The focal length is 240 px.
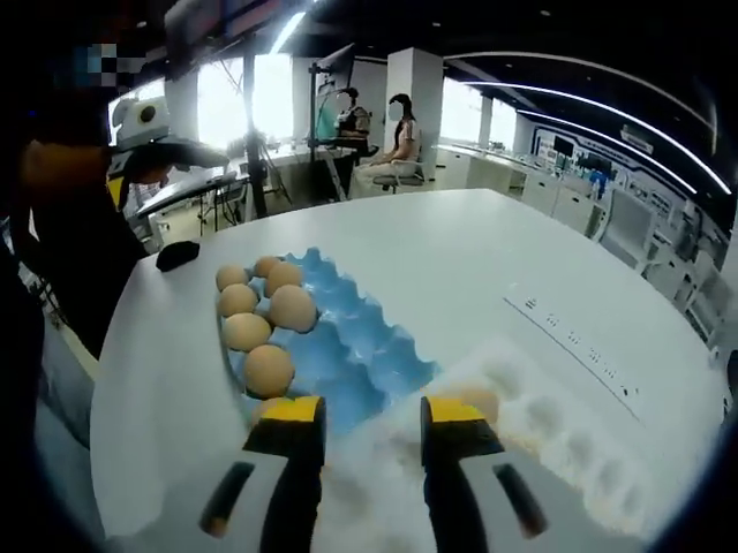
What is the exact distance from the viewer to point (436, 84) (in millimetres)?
3093

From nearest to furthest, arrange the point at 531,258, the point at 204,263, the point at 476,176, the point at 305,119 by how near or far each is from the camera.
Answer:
the point at 204,263 → the point at 531,258 → the point at 476,176 → the point at 305,119

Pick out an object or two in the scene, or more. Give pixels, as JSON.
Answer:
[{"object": "white tray", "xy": [565, 444]}]

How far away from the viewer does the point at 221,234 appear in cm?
44.3

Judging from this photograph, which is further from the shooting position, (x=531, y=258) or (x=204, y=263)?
(x=531, y=258)

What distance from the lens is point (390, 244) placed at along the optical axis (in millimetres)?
402

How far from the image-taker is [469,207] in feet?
1.964

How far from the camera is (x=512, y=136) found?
4945 mm

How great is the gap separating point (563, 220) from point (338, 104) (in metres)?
2.170

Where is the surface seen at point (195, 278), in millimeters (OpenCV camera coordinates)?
(-279, -8, 312)

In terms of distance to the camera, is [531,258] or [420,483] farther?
[531,258]

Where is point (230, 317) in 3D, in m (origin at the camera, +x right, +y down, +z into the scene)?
(-0.121, 0.029, 0.182)

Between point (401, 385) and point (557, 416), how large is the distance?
0.134m

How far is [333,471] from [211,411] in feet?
0.413

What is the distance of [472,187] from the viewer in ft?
8.933

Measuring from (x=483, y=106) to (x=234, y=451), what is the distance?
22.456 feet

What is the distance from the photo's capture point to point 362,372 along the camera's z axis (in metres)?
0.172

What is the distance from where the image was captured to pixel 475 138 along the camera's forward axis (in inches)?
185.54
